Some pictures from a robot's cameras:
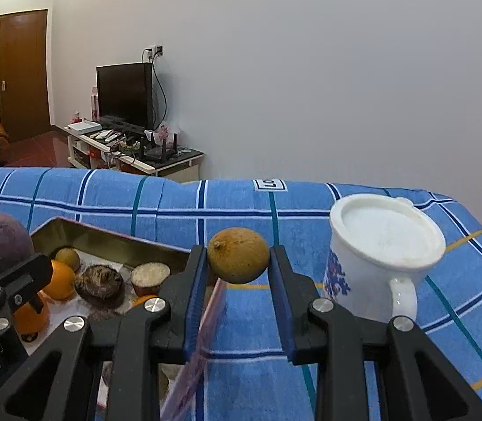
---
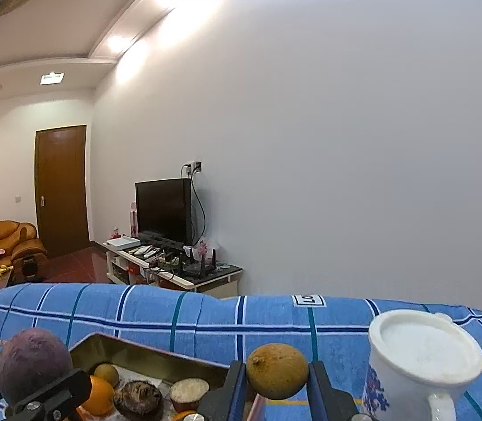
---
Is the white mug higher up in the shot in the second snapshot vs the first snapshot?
no
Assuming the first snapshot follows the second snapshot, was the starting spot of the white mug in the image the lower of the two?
yes
